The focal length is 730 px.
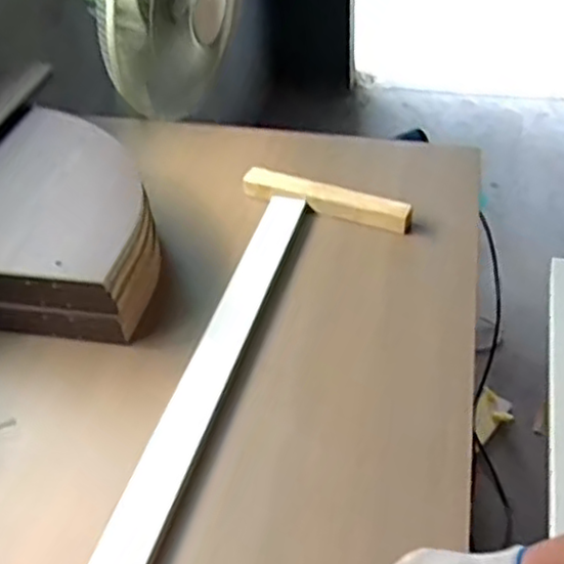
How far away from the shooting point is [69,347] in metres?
0.91

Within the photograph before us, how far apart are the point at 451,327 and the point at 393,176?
0.911 ft

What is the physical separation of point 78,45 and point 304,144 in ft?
1.90

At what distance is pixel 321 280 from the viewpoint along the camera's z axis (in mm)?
1016

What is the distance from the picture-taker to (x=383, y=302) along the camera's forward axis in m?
1.00

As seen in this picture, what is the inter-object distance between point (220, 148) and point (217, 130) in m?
0.03

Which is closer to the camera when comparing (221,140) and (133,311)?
(133,311)

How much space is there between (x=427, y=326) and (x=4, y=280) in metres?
0.53

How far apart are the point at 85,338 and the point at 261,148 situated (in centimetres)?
50.9

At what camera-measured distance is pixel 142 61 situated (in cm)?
141.5

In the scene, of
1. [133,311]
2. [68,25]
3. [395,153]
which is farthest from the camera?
[68,25]

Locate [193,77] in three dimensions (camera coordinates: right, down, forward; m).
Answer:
(-0.163, -0.382, 1.445)

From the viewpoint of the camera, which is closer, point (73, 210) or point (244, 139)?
point (73, 210)

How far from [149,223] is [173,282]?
0.308 feet

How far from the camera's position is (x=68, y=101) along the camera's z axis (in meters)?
1.58

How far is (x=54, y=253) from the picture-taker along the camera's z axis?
883 millimetres

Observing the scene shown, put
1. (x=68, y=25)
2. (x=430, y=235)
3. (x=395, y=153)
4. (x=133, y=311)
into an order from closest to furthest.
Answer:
(x=133, y=311) < (x=430, y=235) < (x=395, y=153) < (x=68, y=25)

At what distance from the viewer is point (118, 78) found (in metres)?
1.33

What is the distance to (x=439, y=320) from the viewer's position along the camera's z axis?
1.00 metres

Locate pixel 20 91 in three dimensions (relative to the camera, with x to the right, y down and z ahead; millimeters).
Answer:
(-406, -294, 1217)

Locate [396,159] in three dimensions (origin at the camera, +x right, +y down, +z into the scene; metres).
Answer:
(0.184, -0.195, 1.189)

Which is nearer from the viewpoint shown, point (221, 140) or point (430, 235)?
point (430, 235)

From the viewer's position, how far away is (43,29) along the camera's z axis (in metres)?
1.51
